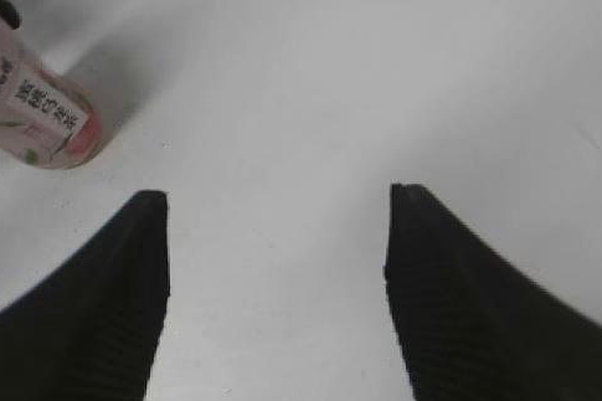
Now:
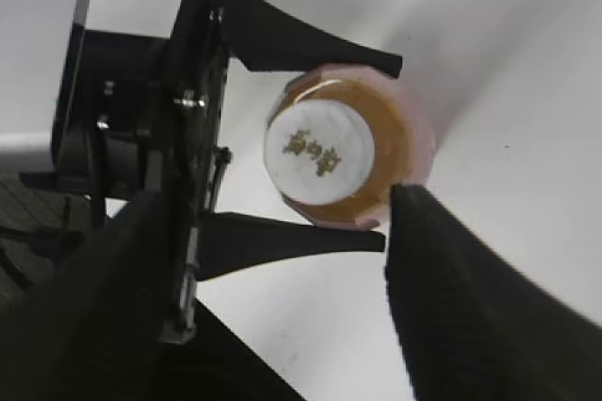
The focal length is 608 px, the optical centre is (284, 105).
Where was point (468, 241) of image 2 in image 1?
on the gripper
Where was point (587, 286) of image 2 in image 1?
[199, 262]
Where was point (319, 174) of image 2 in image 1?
out of view
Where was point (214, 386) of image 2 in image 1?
out of view
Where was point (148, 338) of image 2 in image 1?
on the gripper
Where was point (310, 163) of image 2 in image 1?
out of view
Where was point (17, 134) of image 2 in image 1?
out of view
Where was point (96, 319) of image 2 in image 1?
on the gripper
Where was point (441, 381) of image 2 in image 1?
on the gripper
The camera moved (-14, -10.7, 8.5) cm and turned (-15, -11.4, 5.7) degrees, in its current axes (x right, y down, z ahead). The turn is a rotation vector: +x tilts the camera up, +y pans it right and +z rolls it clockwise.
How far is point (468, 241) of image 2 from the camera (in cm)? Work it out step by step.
In image 1: it moves with the camera, so can't triangulate
Estimated depth ≈ 9.5 cm
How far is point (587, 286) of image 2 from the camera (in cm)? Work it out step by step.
In image 1: (199, 262)
Lens distortion: small
Without the rotation = (199, 262) rotated by (15, 11.4, -5.7) degrees = (329, 100)
Disparity in x = 329 − 587 = -258 px
Pixels from centre = 329 − 284 = 45 px
Depth = (focal length × move right − pixels from centre × move ahead) / disparity = (608 × (-14) − 45 × 8.5) / (-258) = (-8512 − 382.5) / (-258) = -8894.5 / (-258) = 34.5 cm
